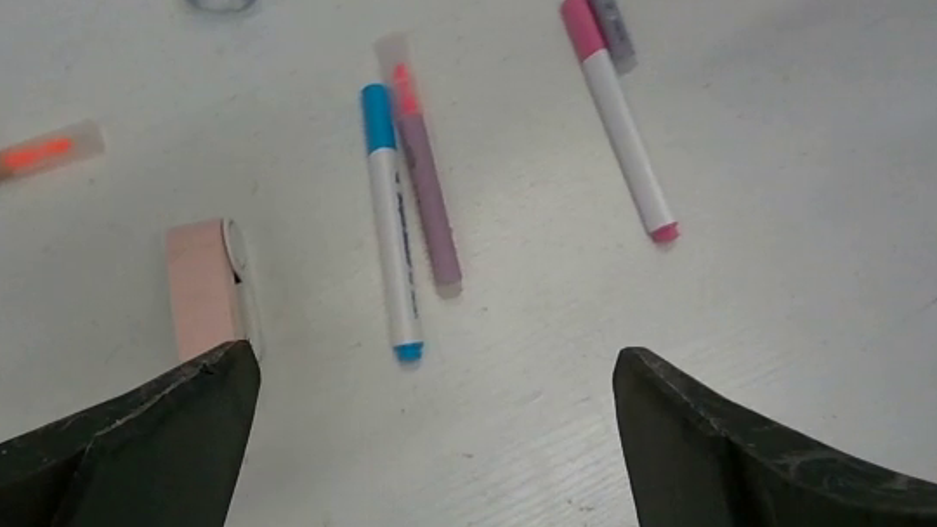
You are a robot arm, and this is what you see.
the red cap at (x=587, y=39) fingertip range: 8.7 inches
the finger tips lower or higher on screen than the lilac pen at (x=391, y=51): lower
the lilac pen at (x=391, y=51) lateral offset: left: 1.0 inches
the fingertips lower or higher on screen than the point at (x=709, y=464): higher
